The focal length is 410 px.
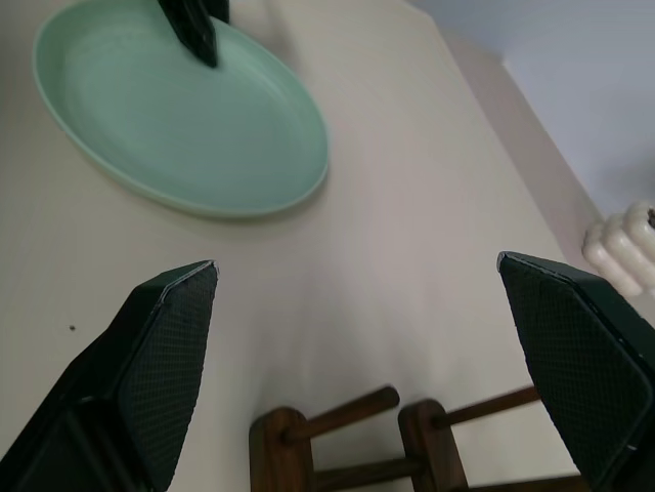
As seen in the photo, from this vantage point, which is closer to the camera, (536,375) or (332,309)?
(536,375)

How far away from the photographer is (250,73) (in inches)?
13.40

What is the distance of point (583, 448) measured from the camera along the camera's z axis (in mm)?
71

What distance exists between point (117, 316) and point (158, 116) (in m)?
0.24

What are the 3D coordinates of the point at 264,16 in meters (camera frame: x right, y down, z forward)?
(-0.059, -0.235, 0.413)

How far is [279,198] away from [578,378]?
9.06 inches

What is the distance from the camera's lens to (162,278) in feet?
0.27

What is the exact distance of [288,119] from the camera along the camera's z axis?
338mm

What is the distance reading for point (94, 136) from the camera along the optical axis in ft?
0.77

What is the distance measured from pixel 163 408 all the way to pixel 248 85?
1.023ft

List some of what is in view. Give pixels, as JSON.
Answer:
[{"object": "green plate", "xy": [179, 114]}]

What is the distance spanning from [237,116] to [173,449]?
0.28 m

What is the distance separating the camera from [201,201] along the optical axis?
25.0cm

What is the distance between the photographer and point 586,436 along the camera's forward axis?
2.74 inches

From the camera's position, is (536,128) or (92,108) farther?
(536,128)

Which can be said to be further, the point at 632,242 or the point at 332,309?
the point at 632,242

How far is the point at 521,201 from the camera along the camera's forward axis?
1.672 feet

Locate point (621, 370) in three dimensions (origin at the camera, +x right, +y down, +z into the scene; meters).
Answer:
(0.046, 0.019, 0.061)
